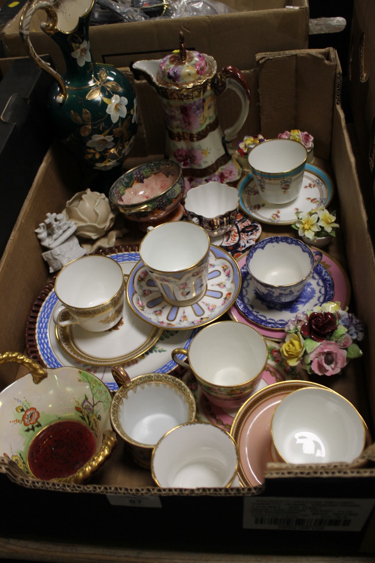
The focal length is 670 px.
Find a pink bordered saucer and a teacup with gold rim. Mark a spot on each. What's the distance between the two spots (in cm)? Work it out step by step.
Pink bordered saucer: at (337, 295), depth ≈ 71.7 cm
Teacup with gold rim: at (226, 361), depth ≈ 69.4 cm
Difference in the image plane ≈ 13.8 cm
Depth difference = 71.7 - 69.4 = 2.3 cm
Distance = √(difference in the image plane² + depth difference²) = √(13.8² + 2.3²) = 14.0 cm
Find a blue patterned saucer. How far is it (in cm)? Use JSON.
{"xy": [286, 310], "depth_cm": 72.0}
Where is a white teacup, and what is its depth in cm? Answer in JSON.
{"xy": [148, 410], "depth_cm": 66.5}
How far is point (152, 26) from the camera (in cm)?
83.9
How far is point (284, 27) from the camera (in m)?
0.83
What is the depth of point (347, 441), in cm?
60.7
